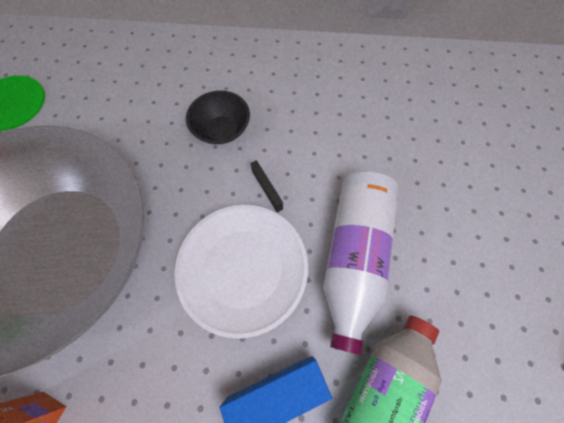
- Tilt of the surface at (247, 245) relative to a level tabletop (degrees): 0
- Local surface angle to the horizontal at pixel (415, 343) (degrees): 39
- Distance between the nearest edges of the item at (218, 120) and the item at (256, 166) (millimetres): 38
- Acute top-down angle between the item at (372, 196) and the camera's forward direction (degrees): 14
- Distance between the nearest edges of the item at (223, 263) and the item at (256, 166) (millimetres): 4
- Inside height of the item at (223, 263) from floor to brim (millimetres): 10
